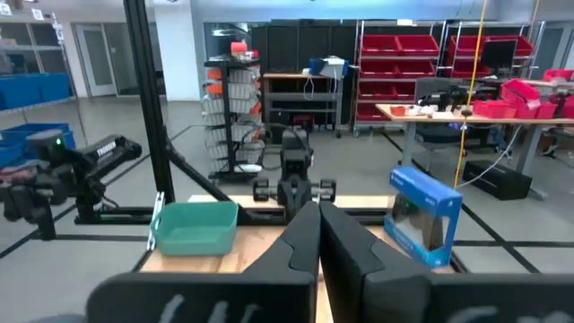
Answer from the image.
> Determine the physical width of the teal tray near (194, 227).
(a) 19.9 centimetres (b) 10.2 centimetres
a
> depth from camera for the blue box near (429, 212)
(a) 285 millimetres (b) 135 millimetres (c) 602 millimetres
c
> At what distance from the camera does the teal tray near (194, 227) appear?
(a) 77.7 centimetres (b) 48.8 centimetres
a
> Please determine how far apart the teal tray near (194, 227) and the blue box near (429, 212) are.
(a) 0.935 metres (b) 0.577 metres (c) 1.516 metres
b
